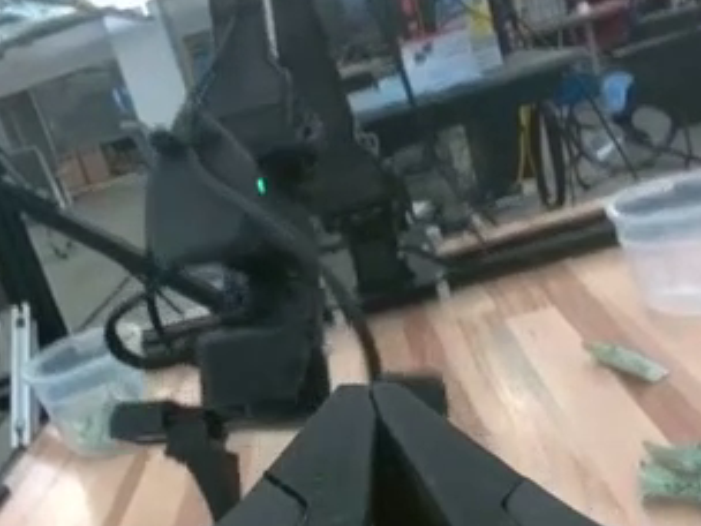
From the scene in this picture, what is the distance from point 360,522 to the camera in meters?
0.07

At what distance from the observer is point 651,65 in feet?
12.06

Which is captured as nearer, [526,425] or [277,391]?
[277,391]

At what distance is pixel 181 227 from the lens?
35.8 centimetres

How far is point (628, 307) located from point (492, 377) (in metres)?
0.14

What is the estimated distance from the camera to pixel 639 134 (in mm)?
3725

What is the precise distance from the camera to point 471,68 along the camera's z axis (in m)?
1.32

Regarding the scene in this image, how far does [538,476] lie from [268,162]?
237 mm

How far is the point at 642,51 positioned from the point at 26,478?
143.50 inches

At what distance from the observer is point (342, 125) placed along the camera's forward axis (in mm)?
709

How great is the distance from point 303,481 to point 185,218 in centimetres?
29.8

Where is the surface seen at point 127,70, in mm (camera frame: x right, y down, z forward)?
(-1296, -1116, 4295)

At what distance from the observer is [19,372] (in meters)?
0.72

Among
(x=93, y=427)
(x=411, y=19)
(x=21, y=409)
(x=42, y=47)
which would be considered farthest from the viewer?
(x=42, y=47)

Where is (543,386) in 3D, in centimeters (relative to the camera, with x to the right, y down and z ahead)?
(13.3, 8.7, 53.2)

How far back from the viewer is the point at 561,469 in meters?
0.44

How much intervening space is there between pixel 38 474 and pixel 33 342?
0.17 m

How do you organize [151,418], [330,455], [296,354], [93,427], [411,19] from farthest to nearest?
1. [411,19]
2. [93,427]
3. [151,418]
4. [296,354]
5. [330,455]

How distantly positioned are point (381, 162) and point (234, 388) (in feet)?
1.39

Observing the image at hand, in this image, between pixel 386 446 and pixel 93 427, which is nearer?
pixel 386 446

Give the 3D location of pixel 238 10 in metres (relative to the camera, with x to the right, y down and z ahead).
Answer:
(-0.073, -0.163, 0.484)

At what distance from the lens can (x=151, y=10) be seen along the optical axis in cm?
429.4

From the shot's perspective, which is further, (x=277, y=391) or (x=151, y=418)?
(x=151, y=418)
